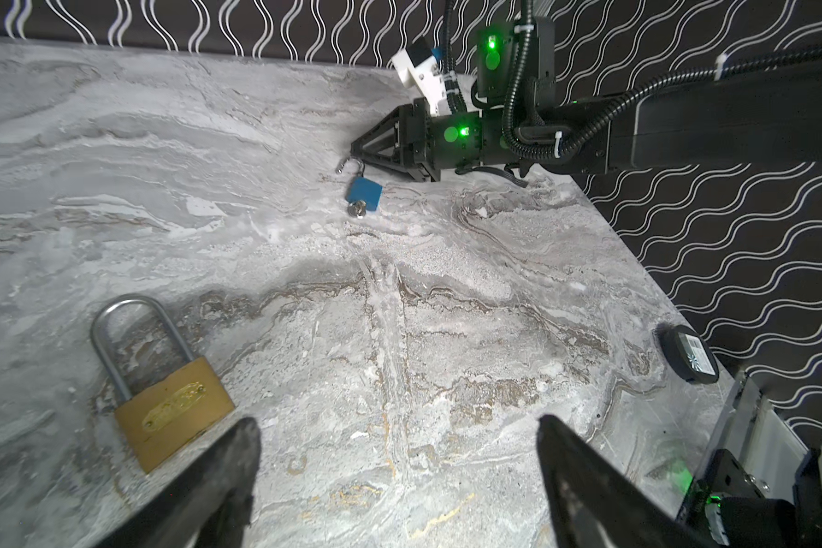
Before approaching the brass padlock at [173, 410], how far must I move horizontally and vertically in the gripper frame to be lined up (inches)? To line the gripper up with the brass padlock at [173, 410] in its own frame, it should move 6.0 in to the left and 3.6 in down.
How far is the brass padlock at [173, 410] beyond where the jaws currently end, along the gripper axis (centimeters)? About 8.5 cm, forward only.
